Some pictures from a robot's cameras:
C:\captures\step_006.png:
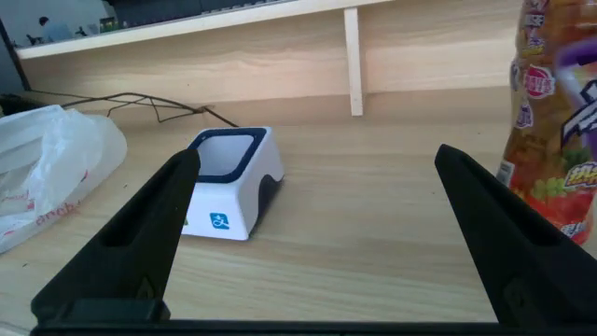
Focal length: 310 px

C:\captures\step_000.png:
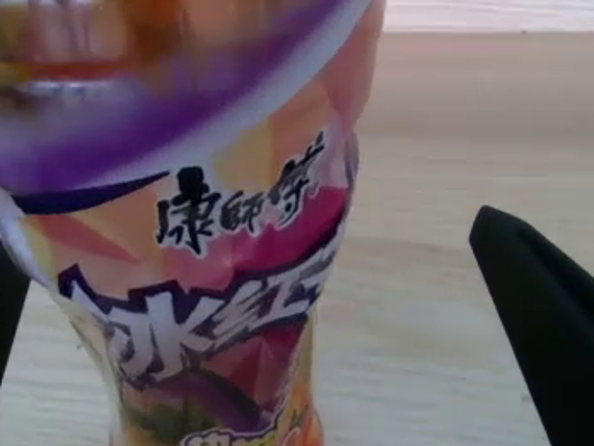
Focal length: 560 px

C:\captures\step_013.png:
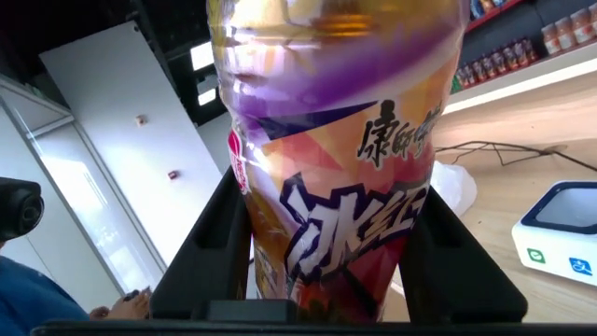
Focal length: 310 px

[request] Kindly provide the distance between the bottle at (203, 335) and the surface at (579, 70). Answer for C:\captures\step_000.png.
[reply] It comes to 32.7 cm.
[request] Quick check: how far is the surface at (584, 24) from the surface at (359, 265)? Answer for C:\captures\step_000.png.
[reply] They're about 24.1 cm apart.
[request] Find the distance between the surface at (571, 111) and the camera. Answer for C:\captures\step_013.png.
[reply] I'd estimate 57.7 cm.
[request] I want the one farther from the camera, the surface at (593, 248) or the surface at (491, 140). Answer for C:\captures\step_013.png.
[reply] It would be the surface at (491, 140).
